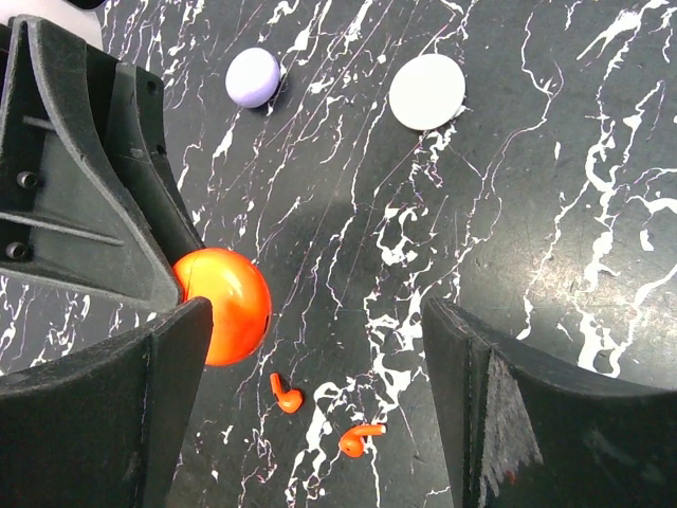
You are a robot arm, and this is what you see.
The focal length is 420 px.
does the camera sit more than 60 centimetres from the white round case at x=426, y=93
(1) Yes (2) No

2

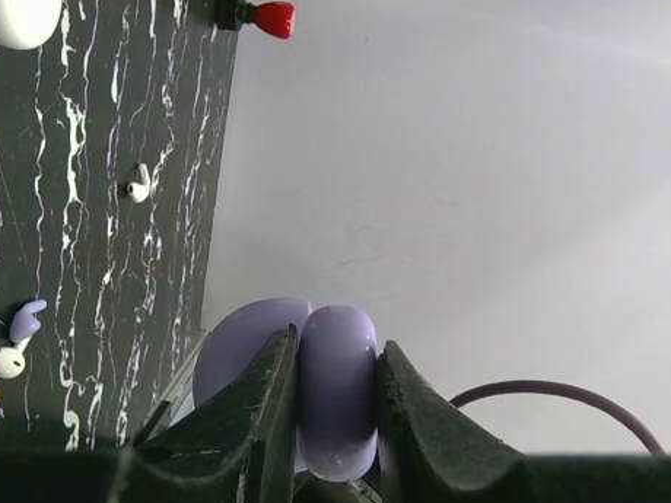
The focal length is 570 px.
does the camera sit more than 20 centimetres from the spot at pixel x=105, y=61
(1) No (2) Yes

2

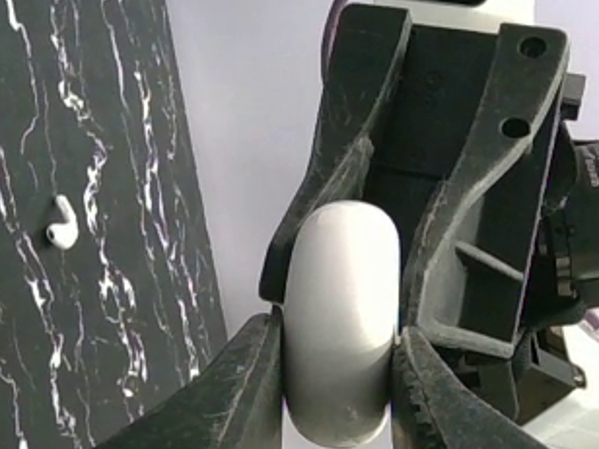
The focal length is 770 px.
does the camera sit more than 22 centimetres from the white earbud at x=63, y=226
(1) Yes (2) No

1

